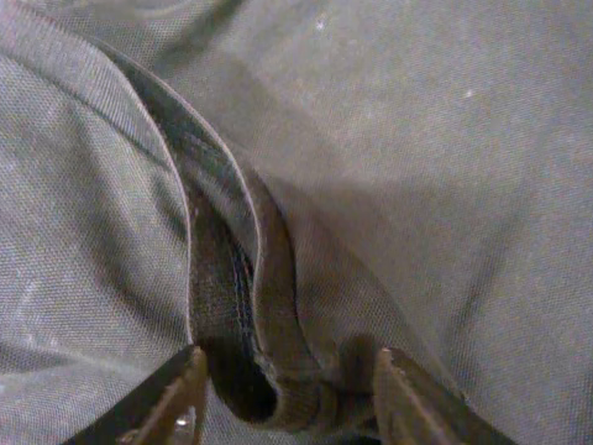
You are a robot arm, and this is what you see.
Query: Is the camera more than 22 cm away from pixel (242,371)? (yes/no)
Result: No
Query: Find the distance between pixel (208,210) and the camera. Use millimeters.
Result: 119 mm from the camera.
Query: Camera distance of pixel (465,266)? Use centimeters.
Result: Its depth is about 13.5 cm.
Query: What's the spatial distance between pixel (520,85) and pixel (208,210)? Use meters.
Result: approx 0.115 m
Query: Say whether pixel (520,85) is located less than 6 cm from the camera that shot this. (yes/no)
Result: No
